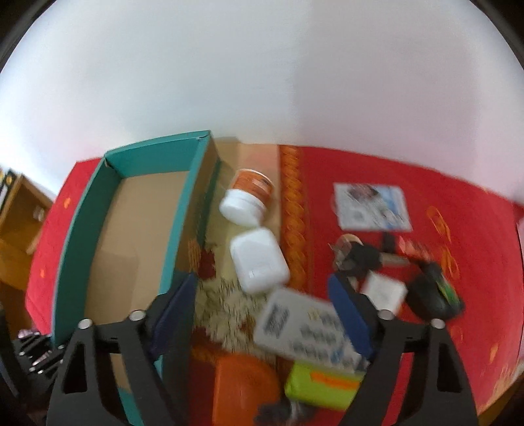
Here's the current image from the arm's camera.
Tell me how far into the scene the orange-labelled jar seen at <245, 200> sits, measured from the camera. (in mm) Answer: 181 millimeters
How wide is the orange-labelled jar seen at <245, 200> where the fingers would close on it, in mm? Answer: 41 millimeters
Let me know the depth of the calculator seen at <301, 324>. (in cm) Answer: 14.5 centimeters
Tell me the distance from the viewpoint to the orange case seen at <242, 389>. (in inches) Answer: 4.2 inches
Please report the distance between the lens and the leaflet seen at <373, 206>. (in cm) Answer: 19.6 centimeters
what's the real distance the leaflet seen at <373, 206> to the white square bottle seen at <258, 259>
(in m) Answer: 0.134 meters
